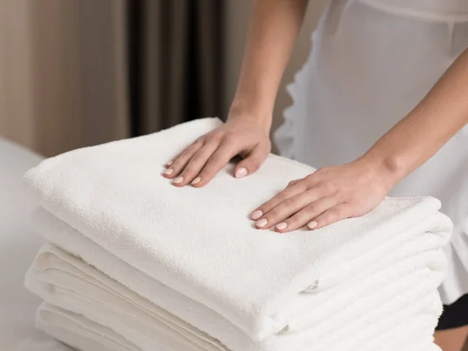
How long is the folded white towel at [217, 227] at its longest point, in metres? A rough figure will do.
0.5
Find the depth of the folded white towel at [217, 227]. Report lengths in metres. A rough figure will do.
1.3
